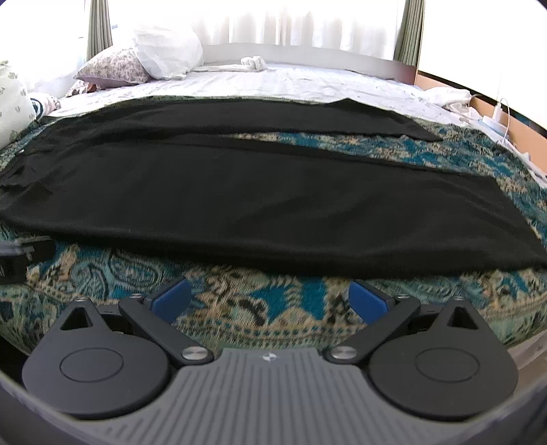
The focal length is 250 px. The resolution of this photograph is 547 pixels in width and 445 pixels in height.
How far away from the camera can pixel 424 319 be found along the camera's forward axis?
0.073 meters

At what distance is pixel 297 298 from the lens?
0.539 ft

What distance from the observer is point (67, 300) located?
0.460ft

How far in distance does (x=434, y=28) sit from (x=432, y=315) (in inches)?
70.46

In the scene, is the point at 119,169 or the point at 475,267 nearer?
the point at 475,267

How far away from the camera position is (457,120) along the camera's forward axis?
0.655 m

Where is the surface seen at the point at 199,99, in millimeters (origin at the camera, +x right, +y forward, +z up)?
(-169, 549, 282)

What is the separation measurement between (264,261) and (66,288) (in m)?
0.162

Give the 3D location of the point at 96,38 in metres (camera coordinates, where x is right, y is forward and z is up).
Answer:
(-1.236, 1.144, 1.273)

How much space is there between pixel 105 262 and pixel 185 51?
4.184ft

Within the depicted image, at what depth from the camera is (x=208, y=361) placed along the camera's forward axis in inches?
2.13

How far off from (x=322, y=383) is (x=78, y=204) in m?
0.289

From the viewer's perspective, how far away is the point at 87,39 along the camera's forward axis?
43.59 inches

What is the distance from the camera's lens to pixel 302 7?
1.261 m

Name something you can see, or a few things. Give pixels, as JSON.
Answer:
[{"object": "white sheet", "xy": [308, 82]}]

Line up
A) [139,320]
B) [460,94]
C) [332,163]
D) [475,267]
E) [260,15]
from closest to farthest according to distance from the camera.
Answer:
[139,320] → [475,267] → [332,163] → [460,94] → [260,15]

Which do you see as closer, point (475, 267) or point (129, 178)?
point (475, 267)

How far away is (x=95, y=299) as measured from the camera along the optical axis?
0.483 feet
